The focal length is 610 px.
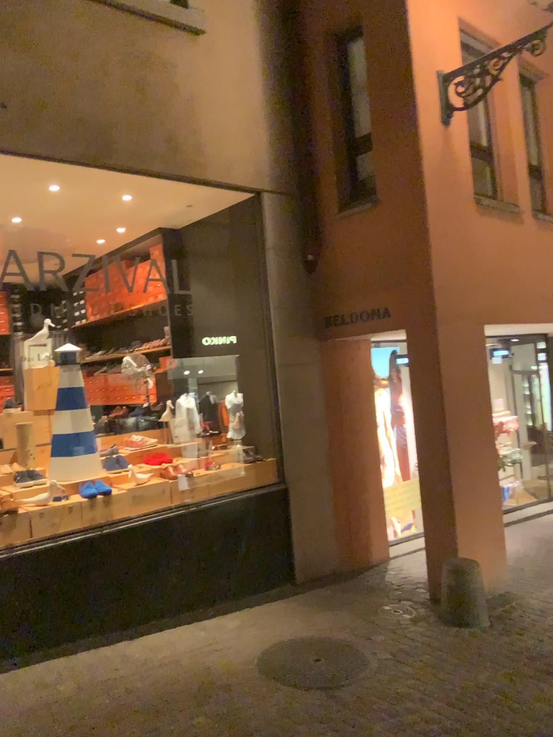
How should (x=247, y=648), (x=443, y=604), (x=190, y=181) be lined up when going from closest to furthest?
(x=247, y=648) < (x=443, y=604) < (x=190, y=181)

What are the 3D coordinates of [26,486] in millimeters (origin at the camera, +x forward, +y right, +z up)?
(4195, -1709, -864)

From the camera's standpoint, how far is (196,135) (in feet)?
15.9

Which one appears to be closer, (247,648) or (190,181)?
(247,648)

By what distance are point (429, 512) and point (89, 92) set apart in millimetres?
3991

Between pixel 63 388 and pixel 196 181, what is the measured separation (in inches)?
74.1

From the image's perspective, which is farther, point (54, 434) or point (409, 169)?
point (409, 169)

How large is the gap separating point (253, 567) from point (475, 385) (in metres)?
2.28

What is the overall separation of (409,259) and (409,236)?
7.1 inches

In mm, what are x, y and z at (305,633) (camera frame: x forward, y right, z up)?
(4074, 200, -1817)

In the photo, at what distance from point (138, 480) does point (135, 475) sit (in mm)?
79

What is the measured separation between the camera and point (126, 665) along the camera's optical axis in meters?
3.62

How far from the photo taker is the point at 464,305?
16.0ft

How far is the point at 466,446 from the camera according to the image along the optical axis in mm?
4723

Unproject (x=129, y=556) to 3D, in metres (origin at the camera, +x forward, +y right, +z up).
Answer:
(4.30, -1.02, -1.37)

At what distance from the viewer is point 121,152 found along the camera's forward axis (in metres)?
4.40

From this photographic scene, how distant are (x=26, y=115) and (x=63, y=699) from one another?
3.50m

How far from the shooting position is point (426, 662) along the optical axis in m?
3.63

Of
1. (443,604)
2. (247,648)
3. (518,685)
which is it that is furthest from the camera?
(443,604)

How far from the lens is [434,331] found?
187 inches

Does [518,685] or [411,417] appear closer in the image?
[518,685]

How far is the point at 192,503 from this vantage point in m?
4.67

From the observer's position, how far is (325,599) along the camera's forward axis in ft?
15.6
